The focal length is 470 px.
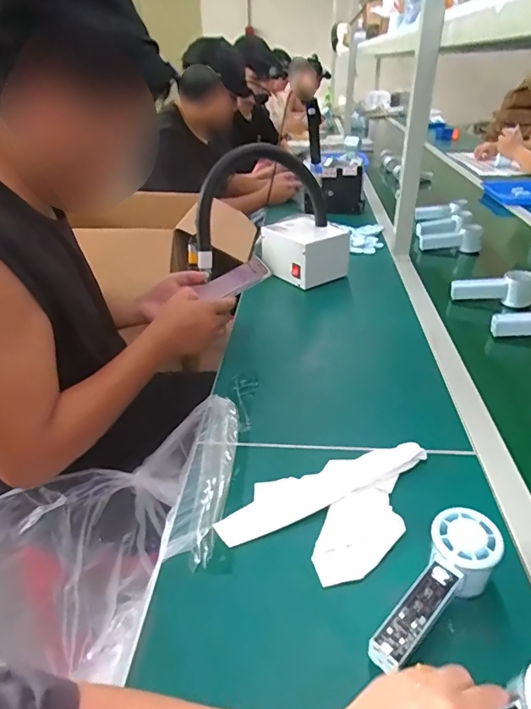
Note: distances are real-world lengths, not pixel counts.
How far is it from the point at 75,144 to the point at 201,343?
33.2cm

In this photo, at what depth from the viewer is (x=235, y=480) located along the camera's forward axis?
555mm

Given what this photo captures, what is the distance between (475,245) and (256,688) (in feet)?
3.737

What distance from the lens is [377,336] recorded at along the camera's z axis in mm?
951

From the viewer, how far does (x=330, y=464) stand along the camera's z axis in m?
0.570

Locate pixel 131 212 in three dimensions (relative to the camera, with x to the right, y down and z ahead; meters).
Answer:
(-0.331, -0.349, 1.170)

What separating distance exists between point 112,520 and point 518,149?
217.6cm

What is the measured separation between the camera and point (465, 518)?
42.9 centimetres

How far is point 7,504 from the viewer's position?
682 millimetres

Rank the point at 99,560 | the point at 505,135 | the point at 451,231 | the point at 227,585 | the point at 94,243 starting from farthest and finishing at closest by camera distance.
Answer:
1. the point at 505,135
2. the point at 451,231
3. the point at 94,243
4. the point at 99,560
5. the point at 227,585

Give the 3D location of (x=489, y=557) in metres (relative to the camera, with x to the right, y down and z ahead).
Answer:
(0.190, 0.173, 0.403)

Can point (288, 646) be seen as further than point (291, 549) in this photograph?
No

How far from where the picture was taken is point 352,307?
1.002 metres

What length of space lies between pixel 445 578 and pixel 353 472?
6.46 inches

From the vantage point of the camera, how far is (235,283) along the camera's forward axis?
0.811 m

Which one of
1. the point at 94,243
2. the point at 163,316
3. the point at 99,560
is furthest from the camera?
the point at 94,243

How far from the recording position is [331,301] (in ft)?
3.324

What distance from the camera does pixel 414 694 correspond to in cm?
30.2

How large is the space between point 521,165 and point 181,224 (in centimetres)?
167.5

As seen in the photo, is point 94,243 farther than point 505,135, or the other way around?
point 505,135

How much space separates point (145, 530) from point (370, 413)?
0.445 m

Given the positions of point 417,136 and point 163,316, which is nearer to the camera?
point 163,316

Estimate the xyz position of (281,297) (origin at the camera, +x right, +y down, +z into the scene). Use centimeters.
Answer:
(3.5, -12.1, 100.2)
